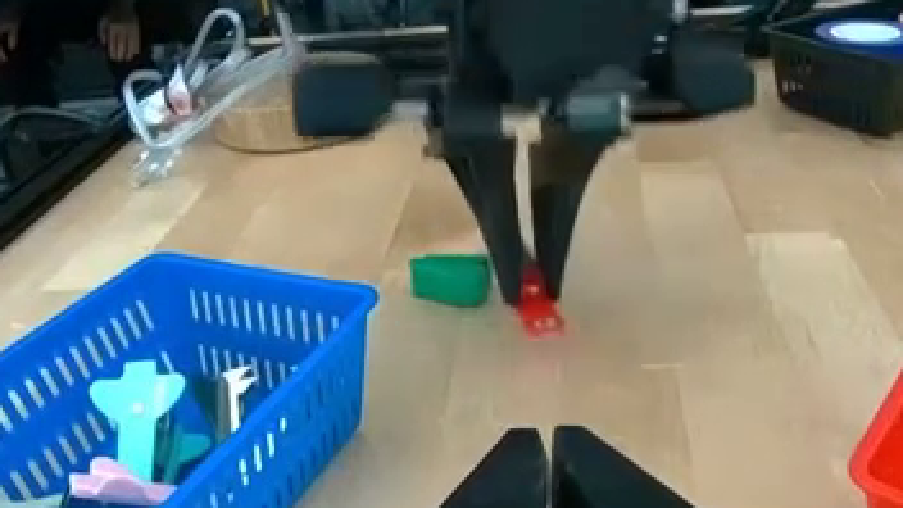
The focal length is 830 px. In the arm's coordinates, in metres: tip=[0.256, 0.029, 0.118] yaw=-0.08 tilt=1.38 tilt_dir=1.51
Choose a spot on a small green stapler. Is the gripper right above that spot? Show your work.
Small green stapler: at (450, 283)
Spot straight below the gripper: below the picture
Gap right in the picture: about -0.027 m
Gap up in the picture: about 0.270 m
Picture right, in the arm's axes = (cos(yaw), sin(yaw)) = (cos(-0.08), sin(-0.08)) = (0.997, -0.080)
Picture up, in the arm's axes = (-sin(yaw), cos(yaw)) = (0.080, 0.997)
Move = gap right * picture right + gap up * picture up = -0.027 * (0.997, -0.080) + 0.270 * (0.080, 0.997) = (-0.005, 0.271) m
New position = tip + move = (0.256, 0.029) + (-0.005, 0.271) = (0.251, 0.300) m
Length of the move = sqrt((-0.005)^2 + 0.271^2) = 0.271 m
Lined up (within 0.02 m)? 0.271 >= 0.02, so no
